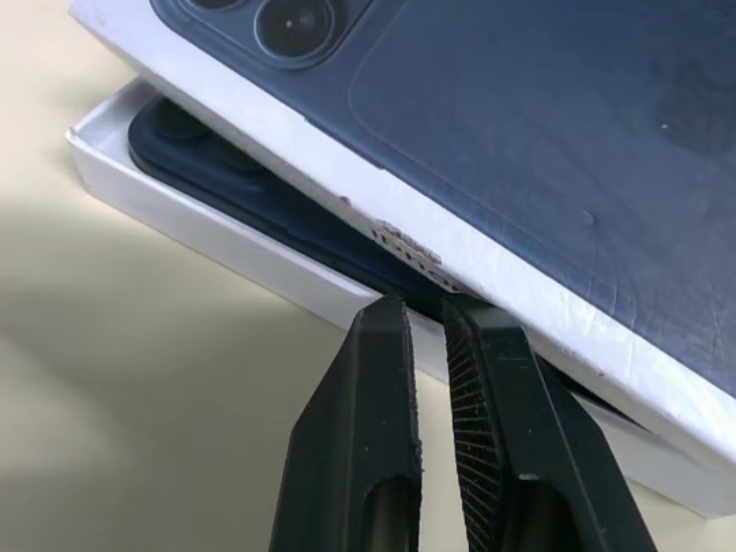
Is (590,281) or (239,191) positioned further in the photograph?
(239,191)

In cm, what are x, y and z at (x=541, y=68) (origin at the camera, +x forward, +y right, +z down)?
(9.1, 3.0, -3.6)

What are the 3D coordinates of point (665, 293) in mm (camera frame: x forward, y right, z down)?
(82, 46, 3)

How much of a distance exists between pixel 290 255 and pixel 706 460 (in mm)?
83

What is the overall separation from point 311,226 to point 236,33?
0.039m

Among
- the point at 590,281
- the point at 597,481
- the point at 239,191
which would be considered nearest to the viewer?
the point at 597,481

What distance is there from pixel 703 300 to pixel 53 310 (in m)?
0.134

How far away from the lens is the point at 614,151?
0.087m

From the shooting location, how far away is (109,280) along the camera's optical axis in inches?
5.25

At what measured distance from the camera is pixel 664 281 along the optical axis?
0.083m

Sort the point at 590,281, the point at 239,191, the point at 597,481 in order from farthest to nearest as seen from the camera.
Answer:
the point at 239,191 → the point at 590,281 → the point at 597,481

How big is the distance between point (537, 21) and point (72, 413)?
122mm

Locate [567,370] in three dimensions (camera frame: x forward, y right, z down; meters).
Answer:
(0.086, 0.032, 0.015)

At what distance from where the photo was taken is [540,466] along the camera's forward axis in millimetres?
60

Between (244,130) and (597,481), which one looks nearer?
(597,481)

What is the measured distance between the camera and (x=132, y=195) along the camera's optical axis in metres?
0.132

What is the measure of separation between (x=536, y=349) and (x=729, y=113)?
0.050 m

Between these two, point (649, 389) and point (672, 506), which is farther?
point (672, 506)

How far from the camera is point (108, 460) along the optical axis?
112mm

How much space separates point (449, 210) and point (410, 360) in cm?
2.7

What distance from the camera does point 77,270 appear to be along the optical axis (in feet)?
0.436

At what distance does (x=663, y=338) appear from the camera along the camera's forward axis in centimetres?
8.0

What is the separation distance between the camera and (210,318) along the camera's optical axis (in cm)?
13.2
